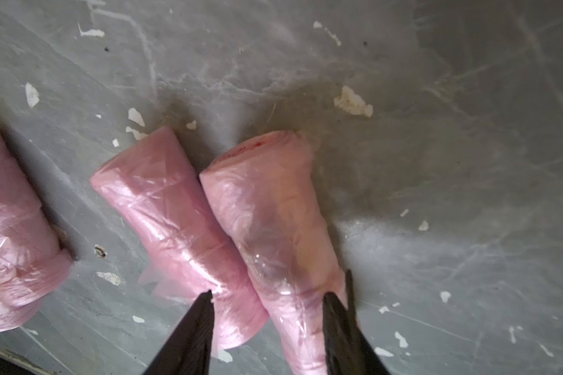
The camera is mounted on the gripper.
Aligning the claw with the outer roll @ (268, 216) in the gripper's frame takes two millimetres to the right and thirty millimetres up.
Judging by eye, the outer roll @ (268, 216) is ninety-three millimetres from the camera.
